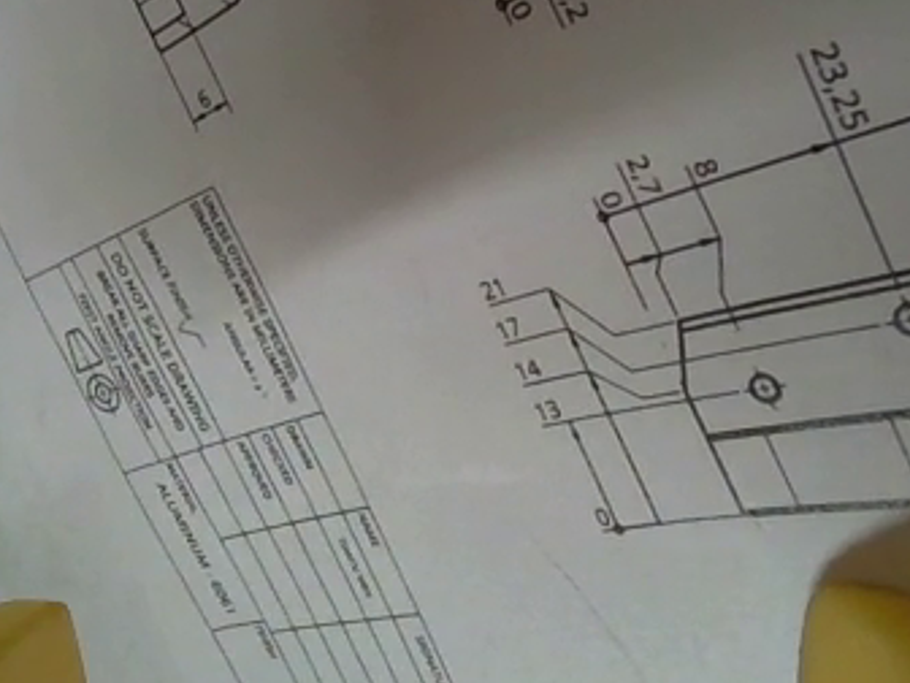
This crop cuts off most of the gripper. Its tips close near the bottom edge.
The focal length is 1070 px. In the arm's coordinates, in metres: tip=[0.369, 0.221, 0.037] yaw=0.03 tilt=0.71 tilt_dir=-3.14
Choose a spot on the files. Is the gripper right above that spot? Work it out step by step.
Files: at (496, 136)
Spot straight below the gripper: (572, 525)
Gap right in the image: about -0.010 m
Gap up in the image: about 0.039 m
Image right, in the arm's axes = (cos(yaw), sin(yaw)) = (cos(0.03), sin(0.03)) = (1.000, 0.030)
Image up, in the arm's axes = (-sin(yaw), cos(yaw)) = (-0.030, 1.000)
Move = gap right * image right + gap up * image up = -0.010 * (1.000, 0.030) + 0.039 * (-0.030, 1.000) = (-0.011, 0.039) m
Goal = tip + move = (0.369, 0.221) + (-0.011, 0.039) = (0.358, 0.260) m
Distance to move = sqrt((-0.011)^2 + 0.039^2) = 0.041 m
Lined up (within 0.02 m)? 0.041 >= 0.02, so no
